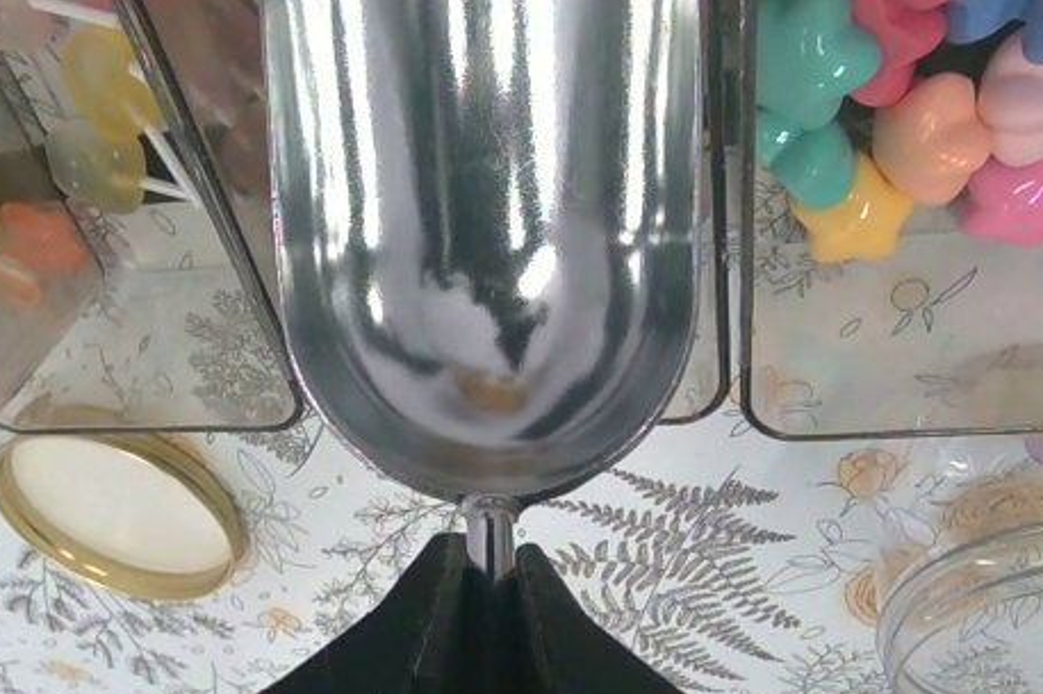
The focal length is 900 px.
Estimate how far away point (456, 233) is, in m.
0.107
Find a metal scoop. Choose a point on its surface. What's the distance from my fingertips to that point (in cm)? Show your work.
Where the fingertips would meet: pixel (486, 551), depth ≈ 14.9 cm
Metal scoop: pixel (483, 48), depth ≈ 10.0 cm
Ahead = object depth − fingertip depth = 10.0 − 14.9 = -4.9 cm
Right of the fingertips ≈ 0.0 cm
Down from the fingertips ≈ -6.2 cm
Total distance = √(ahead² + right² + down²) = √((-4.9)² + 0.0² + (-6.2)²) = 7.9 cm
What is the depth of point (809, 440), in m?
0.235
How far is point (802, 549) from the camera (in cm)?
26.6
